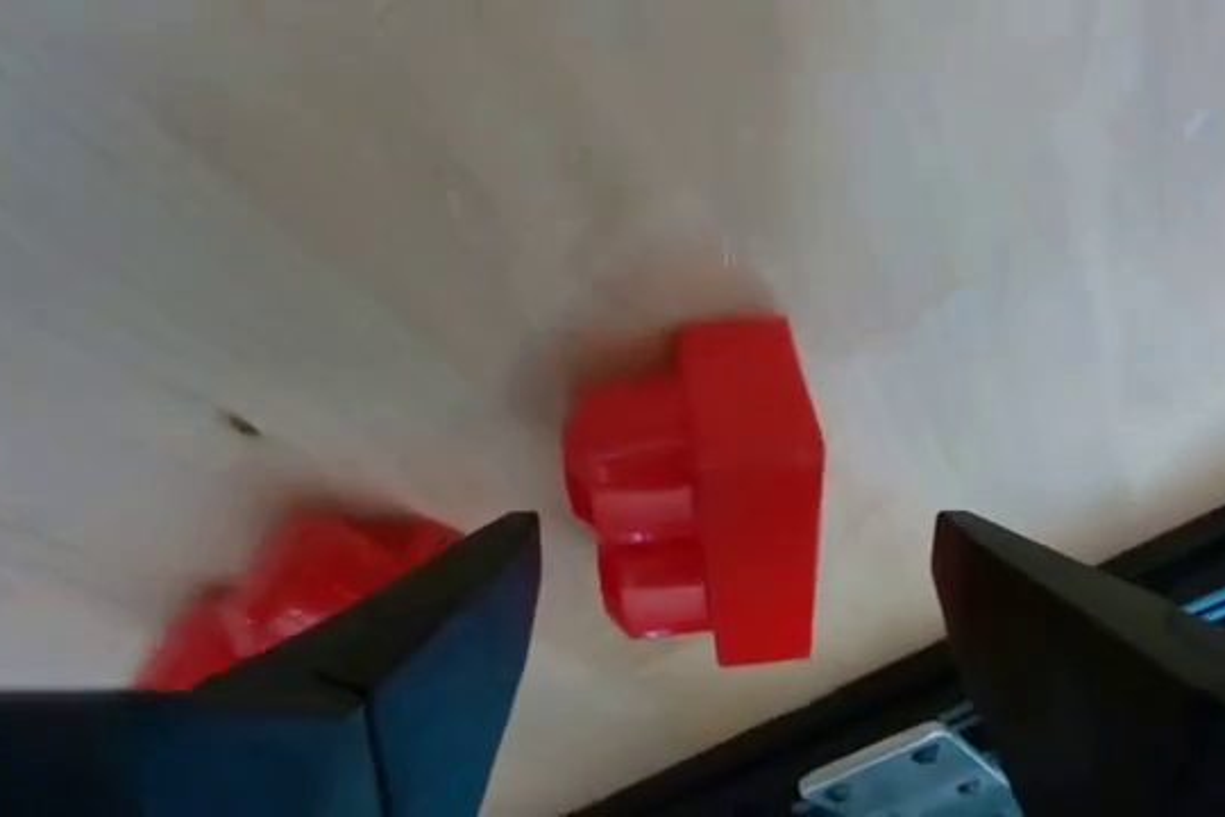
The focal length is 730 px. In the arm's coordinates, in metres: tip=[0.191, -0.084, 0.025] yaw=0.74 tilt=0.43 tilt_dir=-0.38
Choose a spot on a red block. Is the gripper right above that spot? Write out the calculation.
Red block: pixel (697, 493)
Going straight down, the gripper lands at: (732, 503)
Error right in the image: about -0.005 m
Error up in the image: about 0.000 m
Image right, in the arm's axes = (cos(yaw), sin(yaw)) = (cos(0.74), sin(0.74)) = (0.738, 0.674)
Image up, in the arm's axes = (-sin(yaw), cos(yaw)) = (-0.674, 0.738)
Move = error right * image right + error up * image up = -0.005 * (0.738, 0.674) + 0.000 * (-0.674, 0.738) = (-0.004, -0.003) m
New position = tip + move = (0.191, -0.084) + (-0.004, -0.003) = (0.187, -0.087) m
Length of the move = sqrt((-0.004)^2 + (-0.003)^2) = 0.005 m
Lined up (within 0.02 m)? 0.005 < 0.02, so yes
